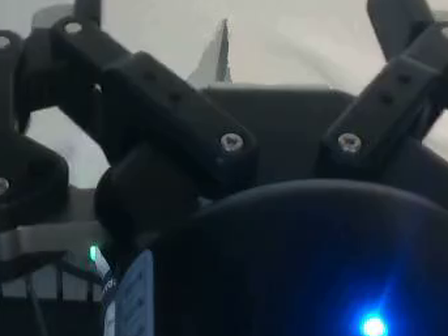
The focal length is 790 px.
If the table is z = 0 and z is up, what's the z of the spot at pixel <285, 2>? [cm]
0.0 cm
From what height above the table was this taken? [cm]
51.5 cm
